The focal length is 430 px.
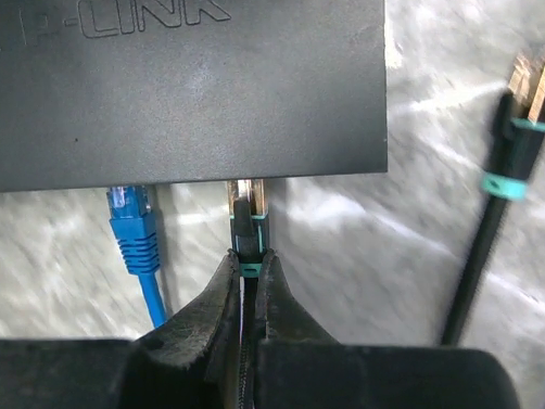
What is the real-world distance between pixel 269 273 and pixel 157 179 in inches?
1.73

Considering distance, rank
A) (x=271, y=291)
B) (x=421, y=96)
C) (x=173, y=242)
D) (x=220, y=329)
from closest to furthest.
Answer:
1. (x=220, y=329)
2. (x=271, y=291)
3. (x=421, y=96)
4. (x=173, y=242)

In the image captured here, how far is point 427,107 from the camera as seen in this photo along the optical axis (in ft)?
0.45

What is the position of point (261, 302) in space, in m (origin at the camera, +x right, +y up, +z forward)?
(-0.003, -0.023, 0.098)

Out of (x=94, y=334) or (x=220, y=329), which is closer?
(x=220, y=329)

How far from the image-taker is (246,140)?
121 millimetres

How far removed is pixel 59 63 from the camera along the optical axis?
0.12 metres

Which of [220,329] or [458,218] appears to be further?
[458,218]

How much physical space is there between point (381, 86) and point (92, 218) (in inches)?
4.66

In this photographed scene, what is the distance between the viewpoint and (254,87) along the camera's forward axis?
4.62 inches

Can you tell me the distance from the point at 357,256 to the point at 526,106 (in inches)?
2.71

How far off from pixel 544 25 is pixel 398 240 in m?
0.08

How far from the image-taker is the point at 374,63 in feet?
0.37

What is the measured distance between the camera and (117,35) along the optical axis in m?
0.12

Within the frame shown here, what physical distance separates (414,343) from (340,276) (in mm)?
37

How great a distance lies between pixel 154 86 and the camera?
12.1 cm

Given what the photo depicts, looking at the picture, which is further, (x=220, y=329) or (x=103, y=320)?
(x=103, y=320)

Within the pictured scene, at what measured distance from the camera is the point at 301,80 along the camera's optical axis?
0.12 metres

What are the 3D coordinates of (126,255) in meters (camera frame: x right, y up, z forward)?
(-0.053, -0.018, 0.153)

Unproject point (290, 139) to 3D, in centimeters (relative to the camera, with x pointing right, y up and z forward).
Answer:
(0.5, 1.8, 11.9)

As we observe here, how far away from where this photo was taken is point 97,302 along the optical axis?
0.574ft

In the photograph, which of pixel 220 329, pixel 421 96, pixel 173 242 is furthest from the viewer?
pixel 173 242

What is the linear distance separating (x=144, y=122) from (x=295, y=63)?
0.05 meters
